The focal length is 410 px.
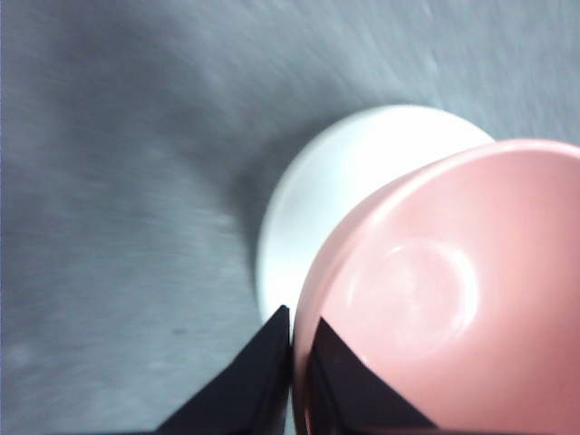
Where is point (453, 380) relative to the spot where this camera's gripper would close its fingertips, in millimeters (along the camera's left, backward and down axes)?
(-60, -37, 33)

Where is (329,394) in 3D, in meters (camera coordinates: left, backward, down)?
(-0.006, -0.078, 0.033)

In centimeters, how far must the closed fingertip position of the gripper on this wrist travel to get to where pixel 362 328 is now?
4.5

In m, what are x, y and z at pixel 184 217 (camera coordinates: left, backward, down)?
(0.067, -0.246, 0.000)

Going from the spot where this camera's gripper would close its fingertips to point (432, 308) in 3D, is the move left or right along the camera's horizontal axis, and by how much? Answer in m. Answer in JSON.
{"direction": "right", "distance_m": 0.054}

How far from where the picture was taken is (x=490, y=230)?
0.152m

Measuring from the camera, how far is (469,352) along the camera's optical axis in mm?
163

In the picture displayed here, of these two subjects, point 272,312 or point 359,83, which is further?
point 359,83

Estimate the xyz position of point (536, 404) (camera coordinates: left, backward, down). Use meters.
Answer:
(-0.086, -0.148, 0.067)

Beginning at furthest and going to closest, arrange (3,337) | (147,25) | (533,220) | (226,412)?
(147,25) → (3,337) → (533,220) → (226,412)

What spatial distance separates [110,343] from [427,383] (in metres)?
0.169

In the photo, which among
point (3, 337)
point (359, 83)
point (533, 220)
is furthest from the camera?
point (359, 83)

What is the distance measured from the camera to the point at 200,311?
0.244m

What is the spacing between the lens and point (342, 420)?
69 mm

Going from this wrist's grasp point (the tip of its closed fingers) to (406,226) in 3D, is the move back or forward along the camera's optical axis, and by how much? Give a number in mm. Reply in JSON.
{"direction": "forward", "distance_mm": 31}

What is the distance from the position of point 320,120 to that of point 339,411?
0.226 m

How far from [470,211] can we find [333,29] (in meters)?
0.190

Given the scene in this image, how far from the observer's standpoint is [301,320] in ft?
0.330

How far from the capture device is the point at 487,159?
12.0cm

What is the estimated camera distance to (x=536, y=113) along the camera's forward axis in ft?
1.055

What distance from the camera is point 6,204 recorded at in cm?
22.2

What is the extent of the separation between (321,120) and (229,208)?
0.282ft

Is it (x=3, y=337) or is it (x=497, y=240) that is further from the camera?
(x=3, y=337)

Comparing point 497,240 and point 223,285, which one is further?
point 223,285

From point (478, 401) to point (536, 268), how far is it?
5.4 cm

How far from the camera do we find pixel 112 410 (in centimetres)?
22.7

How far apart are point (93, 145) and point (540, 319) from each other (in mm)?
236
